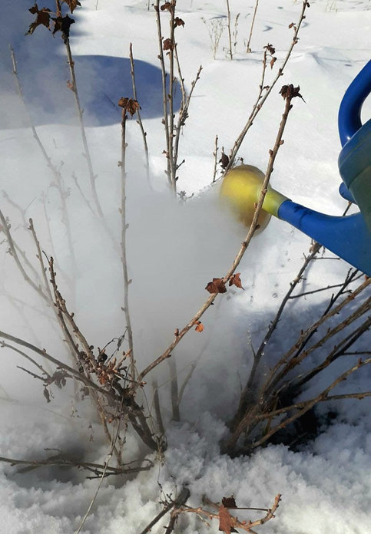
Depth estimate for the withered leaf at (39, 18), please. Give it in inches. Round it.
32 inches
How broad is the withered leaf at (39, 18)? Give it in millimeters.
33 millimeters
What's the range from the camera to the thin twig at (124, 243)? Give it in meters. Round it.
0.85 meters
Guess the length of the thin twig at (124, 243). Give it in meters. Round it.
0.35 meters
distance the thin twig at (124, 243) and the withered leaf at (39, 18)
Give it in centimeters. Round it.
32 centimeters
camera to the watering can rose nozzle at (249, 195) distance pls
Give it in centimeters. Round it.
91 centimeters
